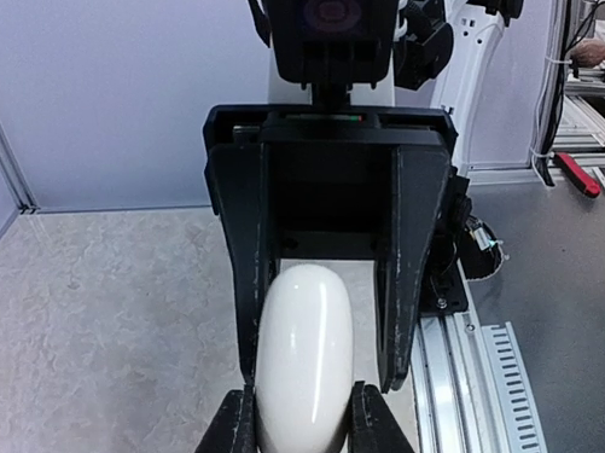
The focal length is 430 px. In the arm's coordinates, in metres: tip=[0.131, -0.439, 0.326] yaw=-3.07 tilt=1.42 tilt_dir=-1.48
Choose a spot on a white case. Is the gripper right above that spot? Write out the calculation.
White case: pixel (303, 375)
Where the gripper would land: (300, 405)
Error right in the picture ≈ 0.002 m
Error up in the picture ≈ -0.001 m
Picture right, in the arm's axes = (cos(yaw), sin(yaw)) = (cos(-3.07), sin(-3.07)) = (-0.997, -0.072)
Picture up, in the arm's axes = (-sin(yaw), cos(yaw)) = (0.072, -0.997)
Move = error right × picture right + error up × picture up = 0.002 × (-0.997, -0.072) + (-0.001) × (0.072, -0.997) = (-0.002, 0.001) m
New position = tip + move = (0.131, -0.439) + (-0.002, 0.001) = (0.129, -0.438) m
Distance to move = √((-0.002)² + 0.001²) = 0.002 m
Lined up (within 0.02 m)? 0.002 < 0.02, so yes
